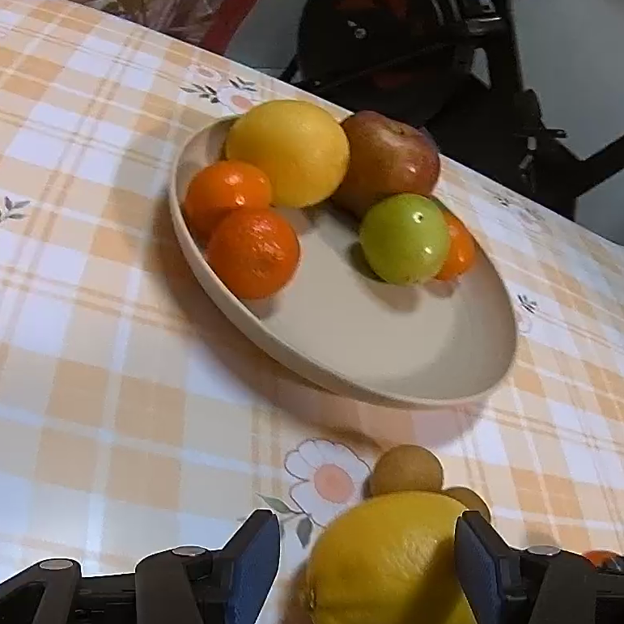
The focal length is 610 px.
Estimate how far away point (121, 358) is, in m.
0.211
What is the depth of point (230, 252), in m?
0.228
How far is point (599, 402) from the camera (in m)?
0.386
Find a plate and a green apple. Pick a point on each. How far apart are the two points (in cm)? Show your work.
Plate: pixel (432, 343), depth: about 31.4 cm
Green apple: pixel (405, 230), depth: about 29.2 cm
Difference in the image plane: about 5.7 cm
Depth difference = 31.4 - 29.2 = 2.2 cm
Distance = sqrt(difference in the image plane^2 + depth difference^2) = sqrt(5.7^2 + 2.2^2) = 6.1 cm
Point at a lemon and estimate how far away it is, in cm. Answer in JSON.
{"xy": [383, 592], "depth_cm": 15.1}
